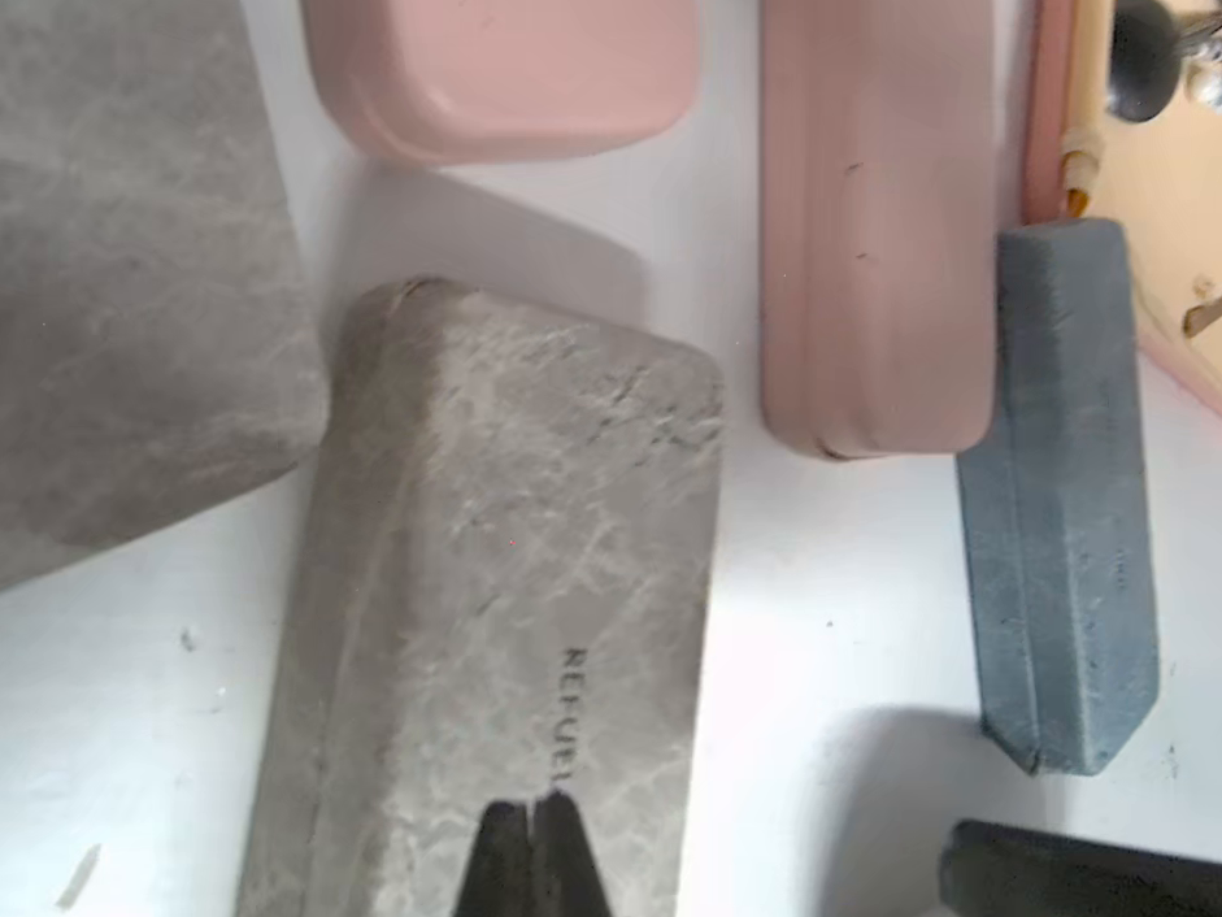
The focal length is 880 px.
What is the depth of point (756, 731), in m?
0.219
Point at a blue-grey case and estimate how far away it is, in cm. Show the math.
Position in the image: (1059, 495)
Endpoints: (1032, 227), (1074, 774)
Apparent size = sqrt((1074 - 1032)^2 + (774 - 227)^2) = 549 px
Physical size ≈ 15.8 cm
Depth = focal length * physical size / apparent size = 880 * 15.8 / 549 = 25.3 cm
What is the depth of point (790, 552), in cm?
22.9
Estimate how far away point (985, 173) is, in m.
0.236
